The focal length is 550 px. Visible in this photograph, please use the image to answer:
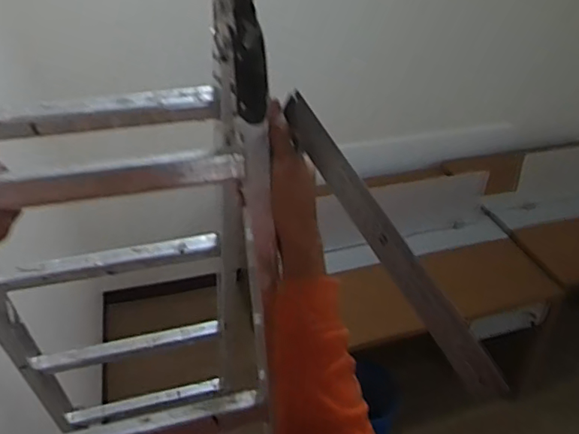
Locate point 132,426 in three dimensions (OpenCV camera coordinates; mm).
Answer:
(-166, 222, 588)

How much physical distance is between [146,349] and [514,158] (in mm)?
2139

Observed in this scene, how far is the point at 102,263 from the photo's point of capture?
2.652ft

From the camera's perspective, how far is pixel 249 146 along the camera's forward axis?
0.49 m

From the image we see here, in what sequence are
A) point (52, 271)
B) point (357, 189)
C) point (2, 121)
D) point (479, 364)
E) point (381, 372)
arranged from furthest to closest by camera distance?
point (381, 372) > point (52, 271) > point (2, 121) > point (357, 189) > point (479, 364)

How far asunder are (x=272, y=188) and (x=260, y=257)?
75 millimetres

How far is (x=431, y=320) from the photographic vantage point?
41.7cm

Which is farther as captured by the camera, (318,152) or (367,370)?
(367,370)

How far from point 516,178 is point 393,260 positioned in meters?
2.40

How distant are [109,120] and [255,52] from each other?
0.698 ft

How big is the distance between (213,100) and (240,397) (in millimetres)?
329

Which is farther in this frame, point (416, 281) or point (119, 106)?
point (119, 106)

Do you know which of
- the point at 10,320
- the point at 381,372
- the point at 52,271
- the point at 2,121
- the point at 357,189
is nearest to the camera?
the point at 357,189

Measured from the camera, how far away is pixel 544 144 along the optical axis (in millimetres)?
2443

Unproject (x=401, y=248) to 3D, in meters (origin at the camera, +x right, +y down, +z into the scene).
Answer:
(0.089, 0.025, 0.432)

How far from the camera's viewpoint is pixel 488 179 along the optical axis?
2.72m

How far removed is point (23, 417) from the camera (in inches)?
51.32

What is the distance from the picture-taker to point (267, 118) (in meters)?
0.49

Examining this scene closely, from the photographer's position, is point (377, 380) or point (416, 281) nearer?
point (416, 281)

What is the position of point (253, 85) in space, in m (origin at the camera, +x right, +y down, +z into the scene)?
(-0.031, -0.114, 0.477)

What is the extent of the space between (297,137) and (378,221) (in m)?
0.12

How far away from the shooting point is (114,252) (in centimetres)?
81.2

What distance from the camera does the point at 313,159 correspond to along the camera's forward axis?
500 mm
